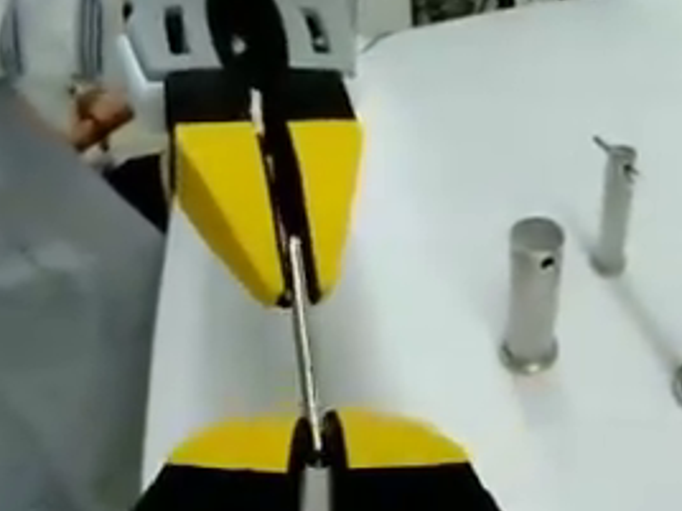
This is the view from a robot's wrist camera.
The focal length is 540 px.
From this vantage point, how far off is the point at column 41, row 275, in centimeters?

24.3

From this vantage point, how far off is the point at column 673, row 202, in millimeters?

259

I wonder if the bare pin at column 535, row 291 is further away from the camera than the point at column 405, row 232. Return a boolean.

false

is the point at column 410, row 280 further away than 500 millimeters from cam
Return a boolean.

false

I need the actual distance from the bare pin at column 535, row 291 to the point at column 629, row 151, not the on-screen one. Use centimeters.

7.8

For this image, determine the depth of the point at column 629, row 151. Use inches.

7.8

